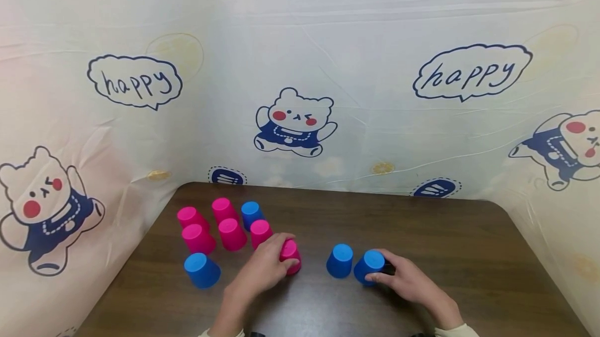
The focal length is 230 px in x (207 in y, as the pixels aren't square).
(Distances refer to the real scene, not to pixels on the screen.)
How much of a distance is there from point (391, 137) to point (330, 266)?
36.5 cm

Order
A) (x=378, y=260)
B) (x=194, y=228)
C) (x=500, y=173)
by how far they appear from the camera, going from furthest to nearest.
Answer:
1. (x=500, y=173)
2. (x=194, y=228)
3. (x=378, y=260)

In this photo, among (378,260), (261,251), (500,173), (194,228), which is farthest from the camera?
(500,173)

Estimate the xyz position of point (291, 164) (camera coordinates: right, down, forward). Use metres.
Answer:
(-0.025, -0.012, 0.661)

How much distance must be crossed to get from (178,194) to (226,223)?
12.14 inches

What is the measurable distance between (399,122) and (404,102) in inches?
2.18

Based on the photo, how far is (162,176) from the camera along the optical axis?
0.676 metres

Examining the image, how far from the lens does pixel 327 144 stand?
0.581 m

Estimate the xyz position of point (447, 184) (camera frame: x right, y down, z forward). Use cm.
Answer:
(43.5, 5.4, 67.0)

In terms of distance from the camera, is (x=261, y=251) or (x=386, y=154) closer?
(x=261, y=251)

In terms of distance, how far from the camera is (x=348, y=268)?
539 mm

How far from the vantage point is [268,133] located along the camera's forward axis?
22.48 inches

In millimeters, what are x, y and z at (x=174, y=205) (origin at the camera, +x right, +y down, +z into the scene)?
(-371, 122, 711)

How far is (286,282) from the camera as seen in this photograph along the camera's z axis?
0.533 m

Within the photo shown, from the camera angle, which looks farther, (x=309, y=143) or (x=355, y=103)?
(x=309, y=143)

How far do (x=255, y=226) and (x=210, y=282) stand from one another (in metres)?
0.168

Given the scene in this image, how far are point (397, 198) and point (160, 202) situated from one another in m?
0.727

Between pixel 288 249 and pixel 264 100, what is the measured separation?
1.156 ft

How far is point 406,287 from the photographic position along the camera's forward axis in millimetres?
425

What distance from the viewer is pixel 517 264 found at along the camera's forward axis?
0.560 meters

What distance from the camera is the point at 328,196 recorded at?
2.418 ft

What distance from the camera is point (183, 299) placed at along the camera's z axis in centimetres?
51.7

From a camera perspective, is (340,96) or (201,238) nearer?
(340,96)
